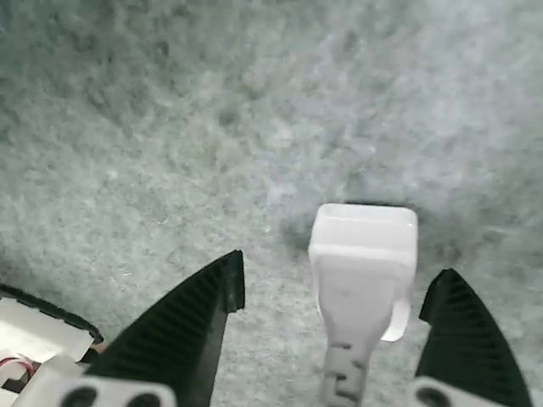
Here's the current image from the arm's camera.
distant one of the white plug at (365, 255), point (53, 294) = point (53, 294)
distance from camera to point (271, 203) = 126 millimetres
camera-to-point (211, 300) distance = 101 millimetres
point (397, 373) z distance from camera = 175 millimetres
